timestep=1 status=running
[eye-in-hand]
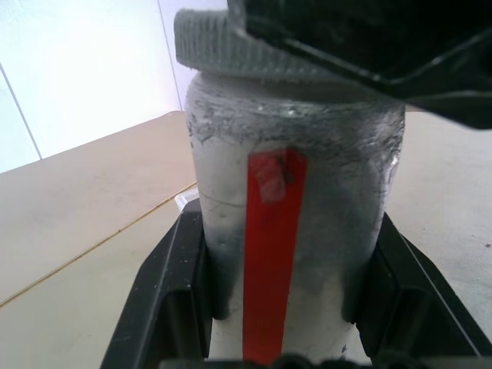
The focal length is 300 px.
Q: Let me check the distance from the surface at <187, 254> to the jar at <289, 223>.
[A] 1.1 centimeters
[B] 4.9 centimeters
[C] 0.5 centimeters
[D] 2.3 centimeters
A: D
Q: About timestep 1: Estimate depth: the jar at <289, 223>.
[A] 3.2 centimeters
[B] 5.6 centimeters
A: B
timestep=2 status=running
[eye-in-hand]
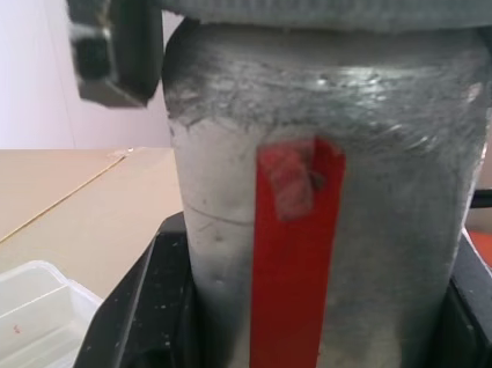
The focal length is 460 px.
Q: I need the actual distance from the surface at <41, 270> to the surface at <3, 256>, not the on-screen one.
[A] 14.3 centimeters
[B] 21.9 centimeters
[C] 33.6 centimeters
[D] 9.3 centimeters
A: A
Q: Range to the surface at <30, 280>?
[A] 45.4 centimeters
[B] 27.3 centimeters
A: B
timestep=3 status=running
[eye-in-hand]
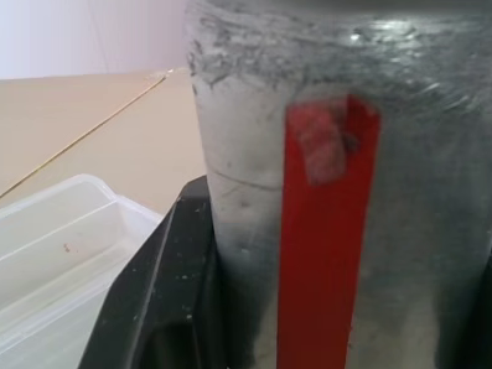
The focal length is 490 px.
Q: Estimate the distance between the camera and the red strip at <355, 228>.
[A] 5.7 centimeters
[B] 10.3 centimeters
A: A
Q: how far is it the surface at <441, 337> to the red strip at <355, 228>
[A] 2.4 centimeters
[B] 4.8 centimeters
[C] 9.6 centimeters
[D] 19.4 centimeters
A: A
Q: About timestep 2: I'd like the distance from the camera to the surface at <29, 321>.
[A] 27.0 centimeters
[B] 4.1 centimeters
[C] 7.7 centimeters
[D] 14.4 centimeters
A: A
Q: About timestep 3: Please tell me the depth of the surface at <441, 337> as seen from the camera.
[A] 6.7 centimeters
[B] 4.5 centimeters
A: A
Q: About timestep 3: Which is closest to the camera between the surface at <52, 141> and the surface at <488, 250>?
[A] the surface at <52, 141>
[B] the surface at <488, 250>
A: B
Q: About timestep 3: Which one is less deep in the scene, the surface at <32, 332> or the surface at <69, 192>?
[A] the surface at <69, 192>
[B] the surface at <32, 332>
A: B
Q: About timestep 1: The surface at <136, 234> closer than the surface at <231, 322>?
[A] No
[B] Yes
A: A
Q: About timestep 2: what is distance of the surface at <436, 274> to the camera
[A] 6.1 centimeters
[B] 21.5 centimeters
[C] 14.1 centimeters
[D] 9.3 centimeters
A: A
